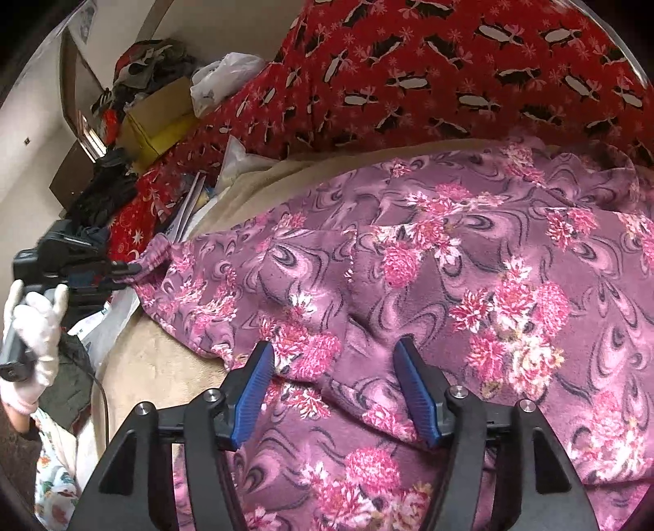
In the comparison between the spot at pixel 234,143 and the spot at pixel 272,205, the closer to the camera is the spot at pixel 272,205.
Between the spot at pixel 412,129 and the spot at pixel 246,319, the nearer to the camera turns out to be the spot at pixel 246,319.
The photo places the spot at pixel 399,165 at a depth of 19.7 cm.
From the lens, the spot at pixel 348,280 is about 13.8 cm away.
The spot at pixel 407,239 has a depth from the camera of 13.5 cm.
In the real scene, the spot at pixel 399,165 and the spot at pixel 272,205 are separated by 16.2 cm, point to point.
